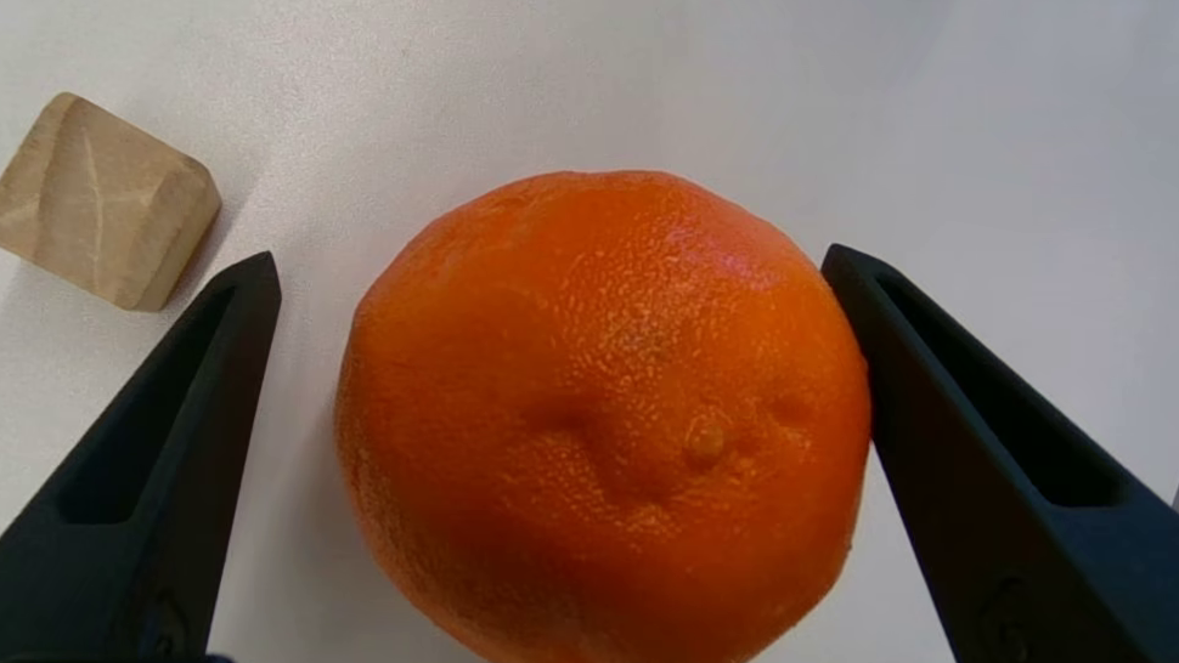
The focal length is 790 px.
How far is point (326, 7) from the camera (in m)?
0.149
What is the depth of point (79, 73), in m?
0.138
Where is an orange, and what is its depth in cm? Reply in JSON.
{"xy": [603, 398], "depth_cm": 7.8}
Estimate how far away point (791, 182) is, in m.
0.174
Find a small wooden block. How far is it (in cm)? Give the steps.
Location: (101, 204)
Edges: (62, 276), (141, 133)
Size in pixels = sqrt((141 - 62)^2 + (276 - 133)^2) = 163 px
Real size ≈ 2.4 cm
Distance from the camera = focal length * real size / size in pixels = 790 * 2.4 / 163 = 11.6 cm
